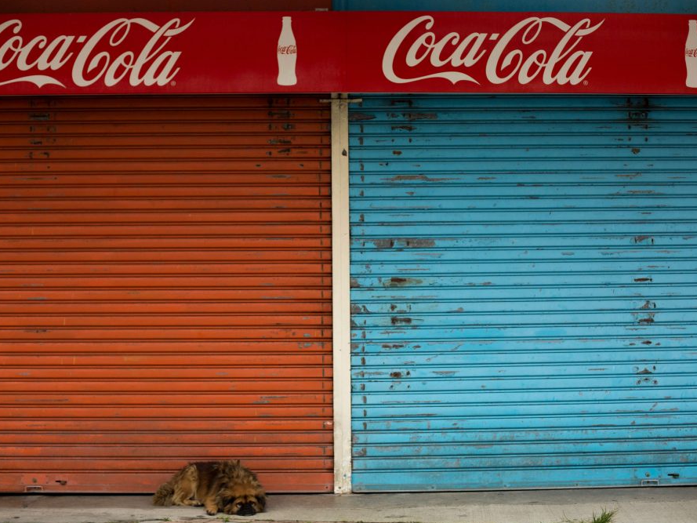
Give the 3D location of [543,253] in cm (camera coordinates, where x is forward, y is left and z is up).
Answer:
(695, -167, 7)

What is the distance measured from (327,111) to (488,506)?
3490mm

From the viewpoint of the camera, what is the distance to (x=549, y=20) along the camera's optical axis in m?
6.65

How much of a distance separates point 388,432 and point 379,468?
309mm

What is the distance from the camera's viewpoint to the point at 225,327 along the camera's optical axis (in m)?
6.87

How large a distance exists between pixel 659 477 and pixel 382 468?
7.79 ft

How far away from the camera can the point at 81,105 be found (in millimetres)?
6941

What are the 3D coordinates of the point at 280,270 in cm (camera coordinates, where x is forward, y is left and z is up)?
(687, 58, -7)

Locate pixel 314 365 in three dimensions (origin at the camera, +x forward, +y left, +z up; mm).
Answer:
(6840, 292, -876)

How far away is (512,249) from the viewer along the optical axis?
6.94 meters

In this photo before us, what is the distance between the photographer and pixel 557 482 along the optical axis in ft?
22.5

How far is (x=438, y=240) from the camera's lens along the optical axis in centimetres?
691

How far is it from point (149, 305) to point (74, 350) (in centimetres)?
75

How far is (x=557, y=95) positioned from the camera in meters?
6.99

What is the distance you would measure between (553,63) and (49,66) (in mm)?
4098

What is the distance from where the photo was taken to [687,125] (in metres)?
7.05

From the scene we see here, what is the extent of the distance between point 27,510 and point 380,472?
2832mm

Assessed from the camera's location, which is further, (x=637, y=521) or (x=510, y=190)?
(x=510, y=190)

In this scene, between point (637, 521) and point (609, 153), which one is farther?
point (609, 153)

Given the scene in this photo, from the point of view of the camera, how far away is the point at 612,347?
694 centimetres
